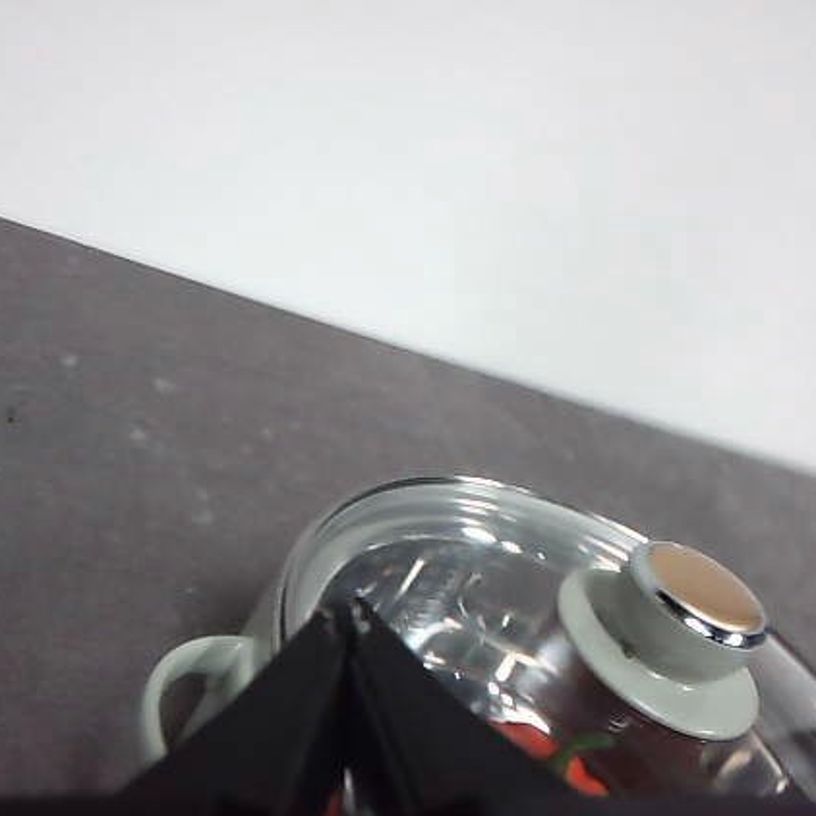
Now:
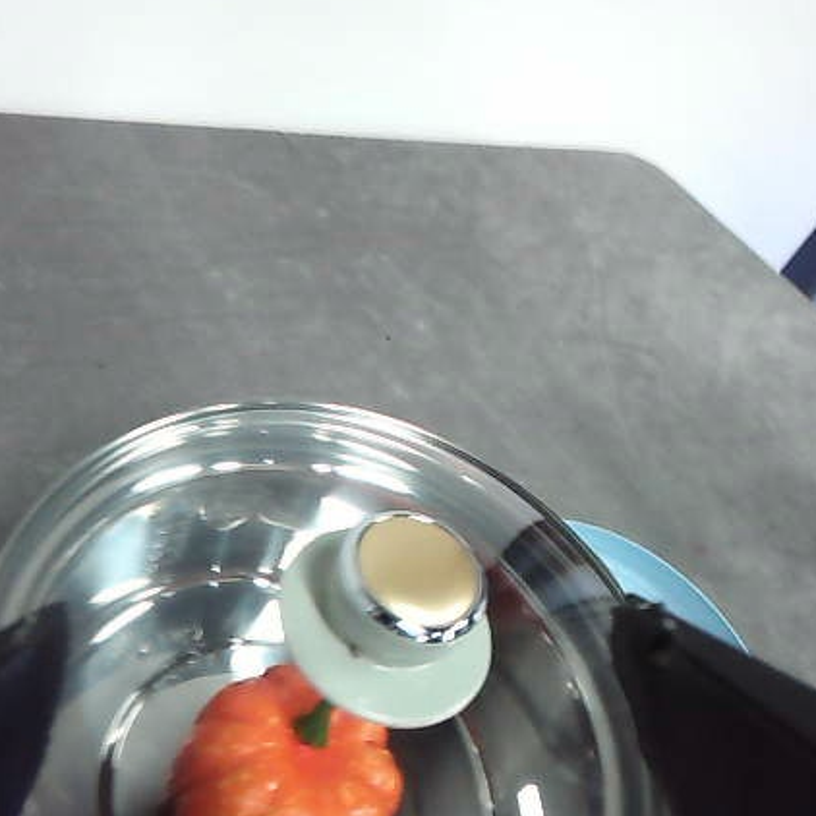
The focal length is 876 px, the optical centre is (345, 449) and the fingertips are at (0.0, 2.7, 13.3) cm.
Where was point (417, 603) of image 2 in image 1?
[703, 609]
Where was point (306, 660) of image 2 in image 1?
[588, 647]
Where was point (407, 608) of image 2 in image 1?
[694, 608]
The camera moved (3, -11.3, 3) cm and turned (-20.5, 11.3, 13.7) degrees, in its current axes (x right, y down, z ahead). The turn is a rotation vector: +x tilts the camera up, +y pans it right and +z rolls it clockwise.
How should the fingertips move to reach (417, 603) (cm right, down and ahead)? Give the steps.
Match in image 1: (703, 609)
Lens distortion: small
Corrected for the turn = (703, 609) rotated by (20.5, -11.3, -13.7) degrees = (507, 228)
Parallax in y = 228 − 603 = -375 px
Pixels from centre = 228 − 449 = -221 px
Depth = (focal length × move down − pixels from centre × move ahead) ÷ parallax = (876 × (-11.3) − (-221) × 3) ÷ (-375) = (-9898.8 − (-663)) ÷ (-375) = -9235.8 ÷ (-375) = 24.6 cm
Right of the camera = (x − centre x) × depth ÷ focal length = (417 − 345) × 24.6 ÷ 876 = 2.0 cm
Down from the camera = (y − centre y) × depth ÷ focal length = (603 − 449) × 24.6 ÷ 876 = 4.3 cm
Offset = (right, down, depth) − fingertips = (2.0, 4.3, 24.6) − (0.0, 2.7, 13.3) = (2.0, 1.6, 11.3) cm
Is that point where the fingertips would close? no
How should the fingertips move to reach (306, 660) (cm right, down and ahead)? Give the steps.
Match in image 1: (588, 647)
Lens distortion: small
Corrected for the turn = (588, 647) rotated by (20.5, -11.3, -13.7) degrees = (409, 290)
Parallax in y = 290 − 660 = -370 px
Pixels from centre = 290 − 449 = -159 px
Depth = (focal length × move down − pixels from centre × move ahead) ÷ parallax = (876 × (-11.3) − (-159) × 3) ÷ (-370) = (-9898.8 − (-477)) ÷ (-370) = -9421.8 ÷ (-370) = 25.5 cm
Right of the camera = (x − centre x) × depth ÷ focal length = (306 − 345) × 25.5 ÷ 876 = -1.1 cm
Down from the camera = (y − centre y) × depth ÷ focal length = (660 − 449) × 25.5 ÷ 876 = 6.1 cm
Offset = (right, down, depth) − fingertips = (-1.1, 6.1, 25.5) − (0.0, 2.7, 13.3) = (-1.1, 3.4, 12.2) cm
Is that point where the fingertips would close? no
